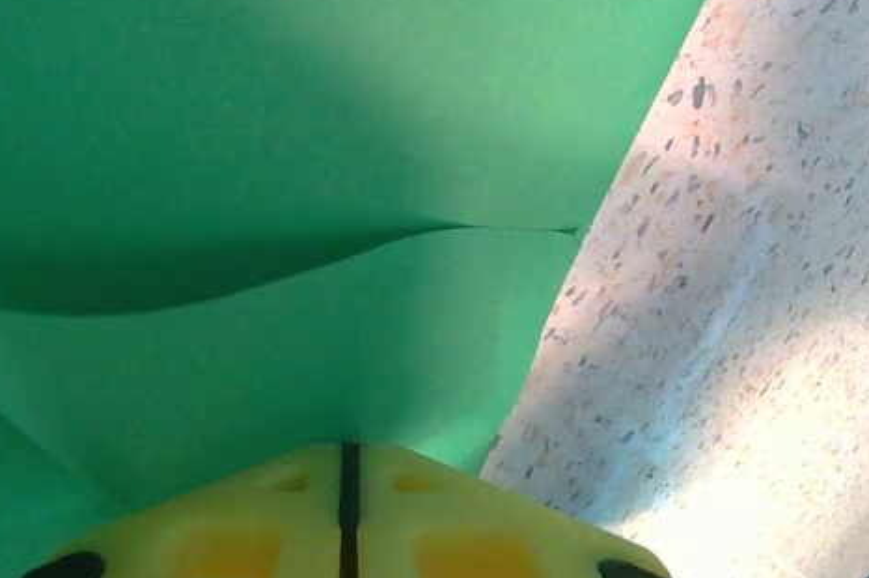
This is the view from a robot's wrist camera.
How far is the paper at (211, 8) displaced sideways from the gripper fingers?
left: 0.012 meters
